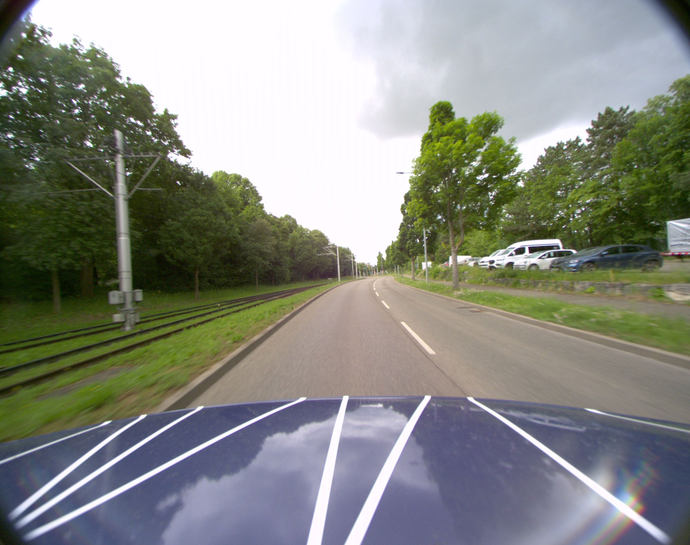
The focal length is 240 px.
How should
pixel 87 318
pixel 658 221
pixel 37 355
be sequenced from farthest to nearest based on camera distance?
1. pixel 658 221
2. pixel 87 318
3. pixel 37 355

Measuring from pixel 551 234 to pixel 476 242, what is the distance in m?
23.3

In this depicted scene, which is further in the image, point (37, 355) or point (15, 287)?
point (15, 287)

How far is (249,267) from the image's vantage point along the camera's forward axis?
3596 cm

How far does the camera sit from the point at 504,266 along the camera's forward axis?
1855cm

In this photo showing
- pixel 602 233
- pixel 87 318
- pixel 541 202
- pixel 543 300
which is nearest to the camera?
pixel 543 300

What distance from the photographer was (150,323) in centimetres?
1195

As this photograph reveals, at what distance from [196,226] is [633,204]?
134 feet

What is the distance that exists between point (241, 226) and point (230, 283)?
26.3ft

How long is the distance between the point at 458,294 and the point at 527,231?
110 feet

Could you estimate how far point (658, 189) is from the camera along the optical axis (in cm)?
2124

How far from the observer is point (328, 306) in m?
12.5

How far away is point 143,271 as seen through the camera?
22.0 meters

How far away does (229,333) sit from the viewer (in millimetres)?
6691

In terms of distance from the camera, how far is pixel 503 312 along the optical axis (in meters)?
8.37

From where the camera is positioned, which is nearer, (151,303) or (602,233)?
(151,303)

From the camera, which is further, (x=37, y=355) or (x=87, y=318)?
(x=87, y=318)

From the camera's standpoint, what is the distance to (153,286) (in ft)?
73.4

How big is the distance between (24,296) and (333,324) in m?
21.6

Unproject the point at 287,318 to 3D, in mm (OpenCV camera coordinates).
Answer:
(-2070, 1528, 8584)

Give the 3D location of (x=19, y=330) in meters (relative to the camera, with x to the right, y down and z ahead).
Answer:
(-14.26, 2.43, 10.58)

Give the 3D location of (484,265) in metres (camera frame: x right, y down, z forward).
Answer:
(12.49, -0.84, 21.95)

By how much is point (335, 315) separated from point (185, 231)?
52.5 feet
